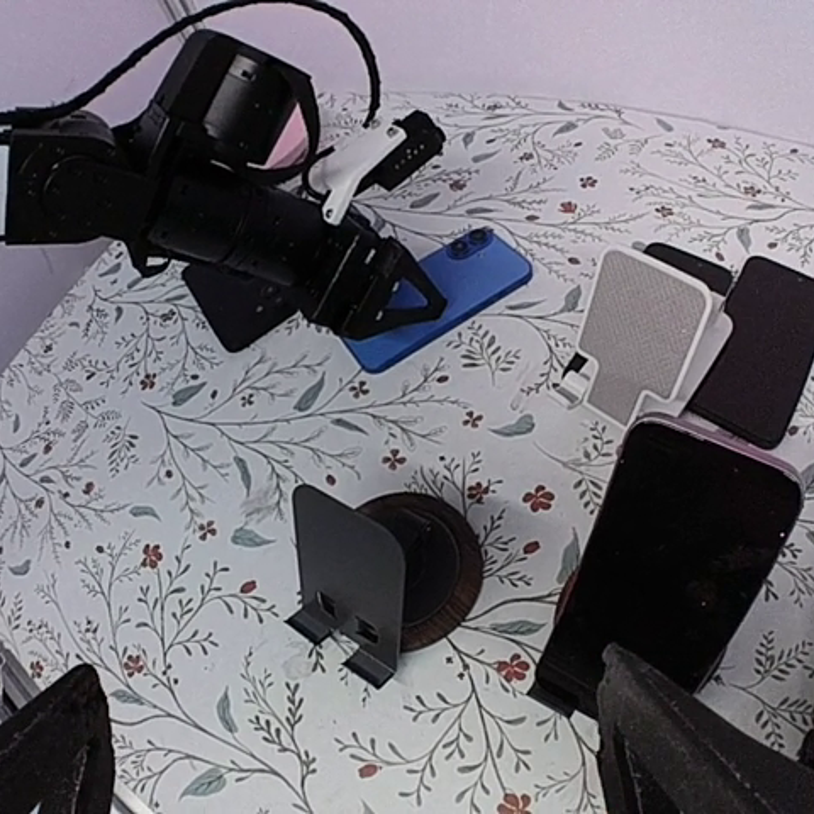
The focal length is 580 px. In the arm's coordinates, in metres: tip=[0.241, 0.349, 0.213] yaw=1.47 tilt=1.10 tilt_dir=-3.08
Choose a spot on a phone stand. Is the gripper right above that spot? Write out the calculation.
Phone stand: at (390, 568)
Spot straight below the gripper: (484, 738)
Offset right in the picture ≈ -0.025 m
Offset up in the picture ≈ 0.073 m
Picture right, in the arm's axes = (cos(yaw), sin(yaw)) = (cos(1.47), sin(1.47)) = (0.101, 0.995)
Picture up, in the arm's axes = (-sin(yaw), cos(yaw)) = (-0.995, 0.101)
Move = offset right · picture right + offset up · picture up = -0.025 · (0.101, 0.995) + 0.073 · (-0.995, 0.101) = (-0.075, -0.018) m
Goal = tip + move = (0.241, 0.349) + (-0.075, -0.018) = (0.166, 0.331) m
Distance to move = √((-0.075)² + (-0.018)²) = 0.077 m
Lined up (within 0.02 m)? 0.077 ≥ 0.02, so no
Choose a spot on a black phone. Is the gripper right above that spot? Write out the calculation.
Black phone: at (701, 509)
Spot straight below the gripper: (484, 738)
Offset right in the picture ≈ 0.099 m
Offset up in the picture ≈ 0.058 m
Picture right, in the arm's axes = (cos(yaw), sin(yaw)) = (cos(1.47), sin(1.47)) = (0.101, 0.995)
Picture up, in the arm's axes = (-sin(yaw), cos(yaw)) = (-0.995, 0.101)
Move = offset right · picture right + offset up · picture up = 0.099 · (0.101, 0.995) + 0.058 · (-0.995, 0.101) = (-0.048, 0.104) m
Goal = tip + move = (0.241, 0.349) + (-0.048, 0.104) = (0.193, 0.453) m
Distance to move = √((-0.048)² + 0.104²) = 0.115 m
Lined up (within 0.02 m)? 0.115 ≥ 0.02, so no
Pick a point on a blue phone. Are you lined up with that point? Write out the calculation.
Blue phone: at (477, 270)
Spot straight below the gripper: (484, 738)
Offset right in the picture ≈ 0.039 m
Offset up in the picture ≈ 0.310 m
Picture right, in the arm's axes = (cos(yaw), sin(yaw)) = (cos(1.47), sin(1.47)) = (0.101, 0.995)
Picture up, in the arm's axes = (-sin(yaw), cos(yaw)) = (-0.995, 0.101)
Move = offset right · picture right + offset up · picture up = 0.039 · (0.101, 0.995) + 0.310 · (-0.995, 0.101) = (-0.305, 0.070) m
Goal = tip + move = (0.241, 0.349) + (-0.305, 0.070) = (-0.064, 0.419) m
Distance to move = √((-0.305)² + 0.070²) = 0.313 m
Lined up (within 0.02 m)? 0.313 ≥ 0.02, so no
